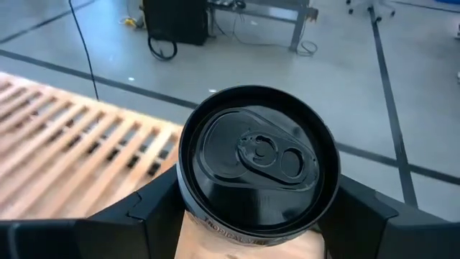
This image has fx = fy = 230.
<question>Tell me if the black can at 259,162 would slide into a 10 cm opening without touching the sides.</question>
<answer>Yes</answer>
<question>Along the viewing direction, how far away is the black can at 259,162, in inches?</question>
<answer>Approx. 3.1 in</answer>
